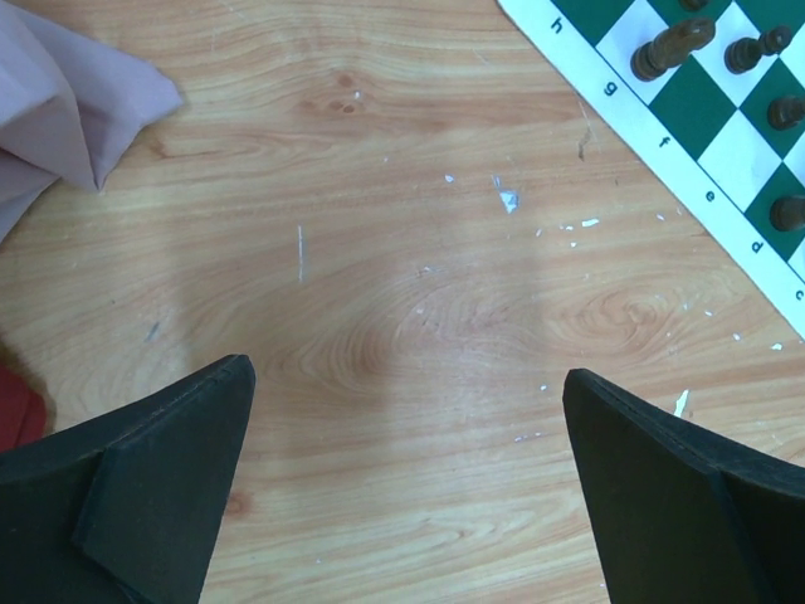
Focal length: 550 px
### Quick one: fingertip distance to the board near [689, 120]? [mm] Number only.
209

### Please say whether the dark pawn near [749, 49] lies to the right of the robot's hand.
yes

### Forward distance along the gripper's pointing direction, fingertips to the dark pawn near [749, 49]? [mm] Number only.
180

